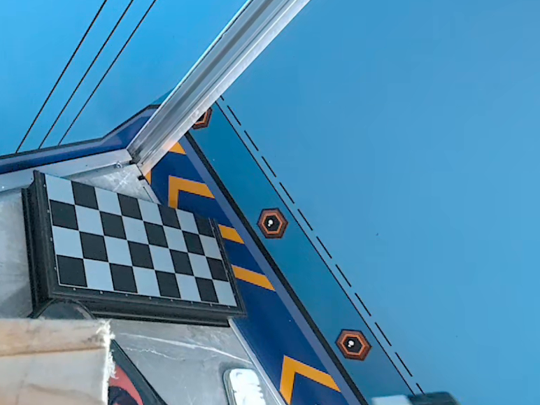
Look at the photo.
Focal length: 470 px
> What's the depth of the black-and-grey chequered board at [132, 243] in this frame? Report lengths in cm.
approximately 58.4 centimetres
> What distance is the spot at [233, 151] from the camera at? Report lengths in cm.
approximately 75.3 centimetres
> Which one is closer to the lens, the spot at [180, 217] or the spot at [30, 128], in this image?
the spot at [30, 128]
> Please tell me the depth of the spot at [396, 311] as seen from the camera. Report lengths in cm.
approximately 70.8 centimetres
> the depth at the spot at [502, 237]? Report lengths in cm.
approximately 65.5 centimetres
